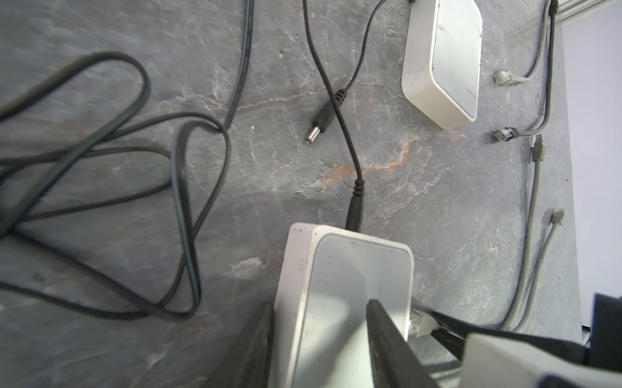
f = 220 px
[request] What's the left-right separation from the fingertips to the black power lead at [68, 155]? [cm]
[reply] 7.3 cm left.
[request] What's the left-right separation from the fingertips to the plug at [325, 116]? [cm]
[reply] 0.7 cm right.
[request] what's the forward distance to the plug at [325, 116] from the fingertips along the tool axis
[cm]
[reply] 5.8 cm.
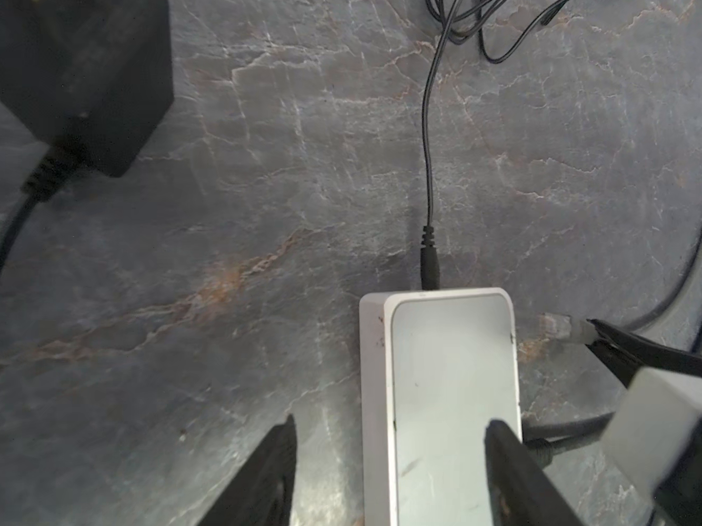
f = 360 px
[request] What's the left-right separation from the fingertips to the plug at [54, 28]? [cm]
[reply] 6.5 cm left.
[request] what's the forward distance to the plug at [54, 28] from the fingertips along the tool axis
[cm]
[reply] 2.2 cm.
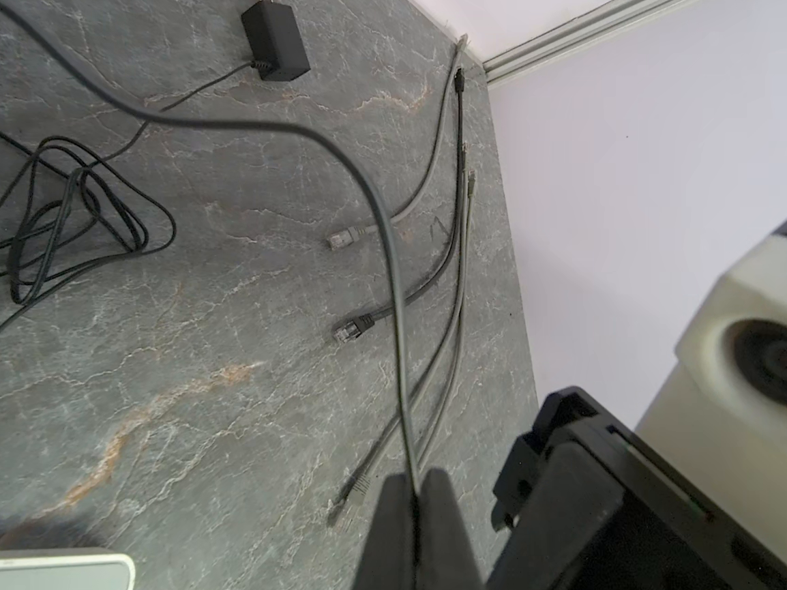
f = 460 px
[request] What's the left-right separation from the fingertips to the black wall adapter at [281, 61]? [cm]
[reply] 8.9 cm left.
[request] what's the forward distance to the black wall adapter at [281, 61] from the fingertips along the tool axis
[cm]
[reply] 30.7 cm.
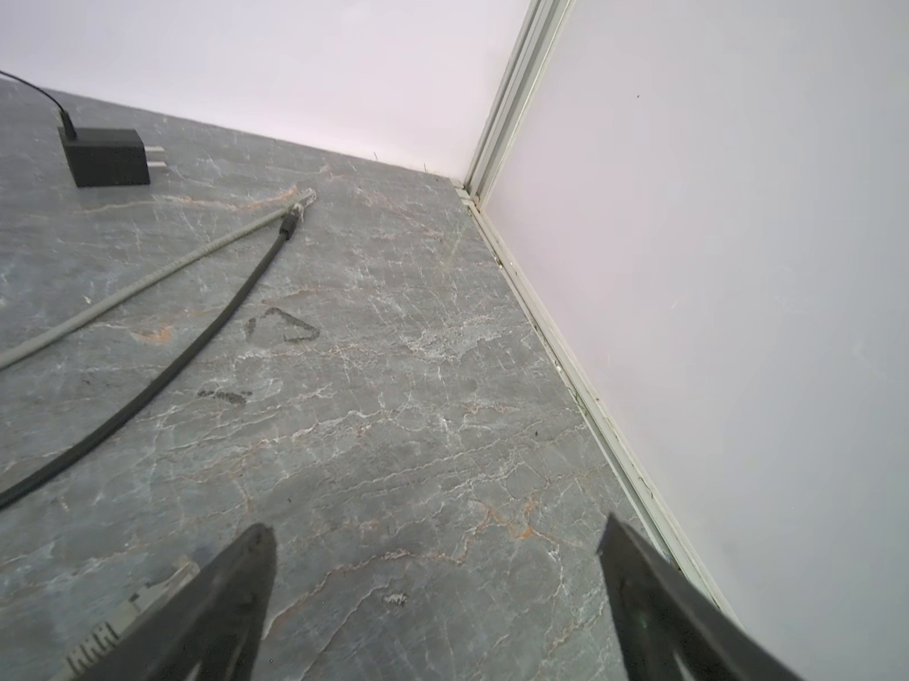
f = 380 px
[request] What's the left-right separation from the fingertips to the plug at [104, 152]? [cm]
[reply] 25.5 cm left.
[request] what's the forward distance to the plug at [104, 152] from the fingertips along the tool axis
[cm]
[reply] 26.2 cm.
